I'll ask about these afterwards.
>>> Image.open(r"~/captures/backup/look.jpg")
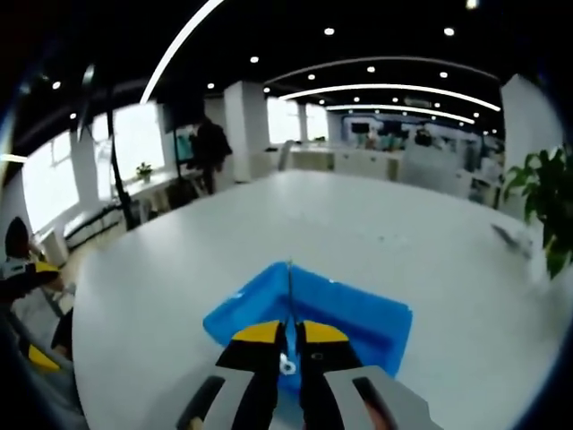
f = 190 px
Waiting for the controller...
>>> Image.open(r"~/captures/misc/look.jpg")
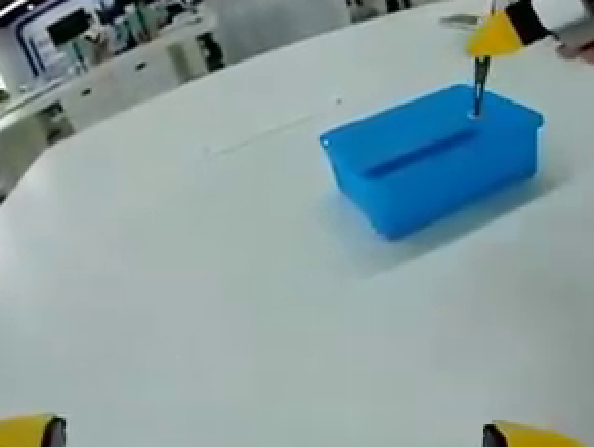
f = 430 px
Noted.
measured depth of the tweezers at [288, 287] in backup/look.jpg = 0.8 feet
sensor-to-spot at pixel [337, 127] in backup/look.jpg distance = 16.8 feet
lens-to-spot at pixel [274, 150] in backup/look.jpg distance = 11.9 feet
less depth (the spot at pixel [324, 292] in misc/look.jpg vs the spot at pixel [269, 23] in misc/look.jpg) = The spot at pixel [324, 292] in misc/look.jpg
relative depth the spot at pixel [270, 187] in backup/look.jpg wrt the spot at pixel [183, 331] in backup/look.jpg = 1.9 feet
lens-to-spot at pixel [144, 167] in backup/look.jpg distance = 7.4 feet
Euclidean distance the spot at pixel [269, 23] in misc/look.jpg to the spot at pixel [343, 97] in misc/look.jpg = 3.9 feet
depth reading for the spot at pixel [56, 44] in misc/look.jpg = 14.3 feet
